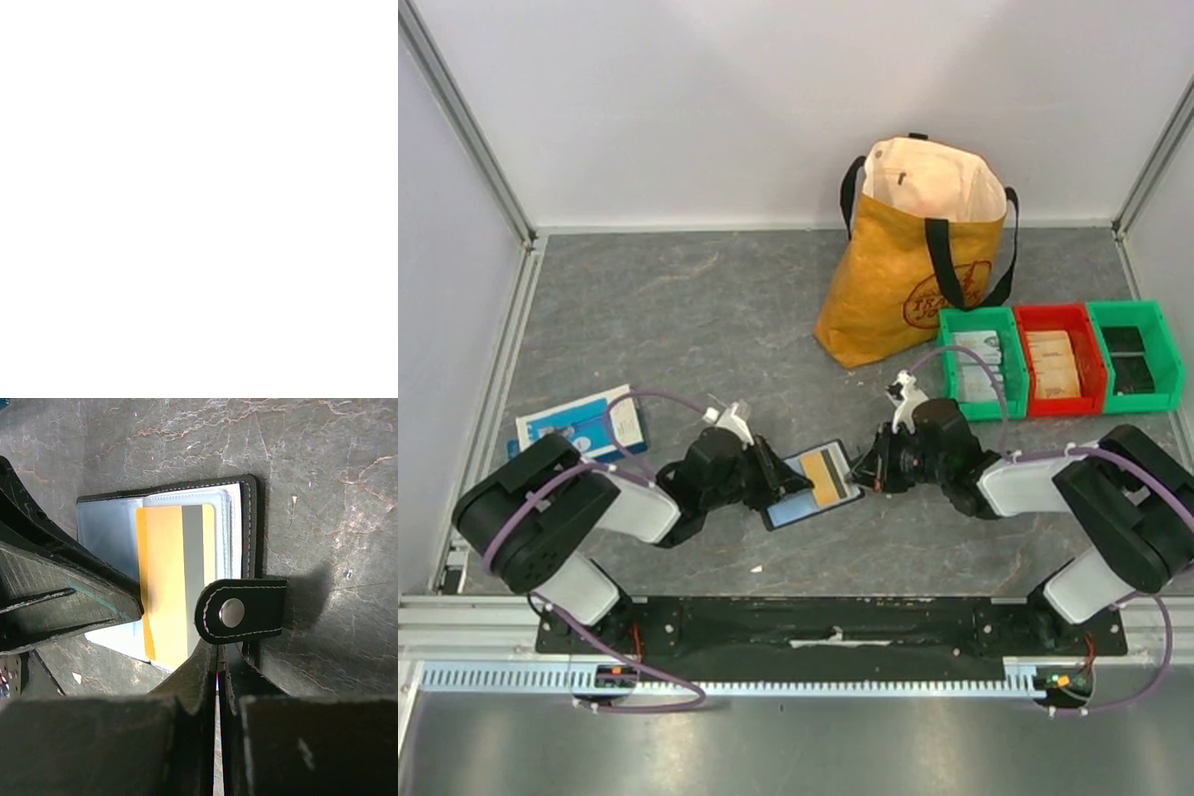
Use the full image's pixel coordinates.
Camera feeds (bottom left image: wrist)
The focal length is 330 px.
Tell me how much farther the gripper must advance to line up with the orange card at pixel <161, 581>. Estimated 0.034 m.
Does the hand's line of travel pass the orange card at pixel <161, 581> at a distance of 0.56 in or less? no
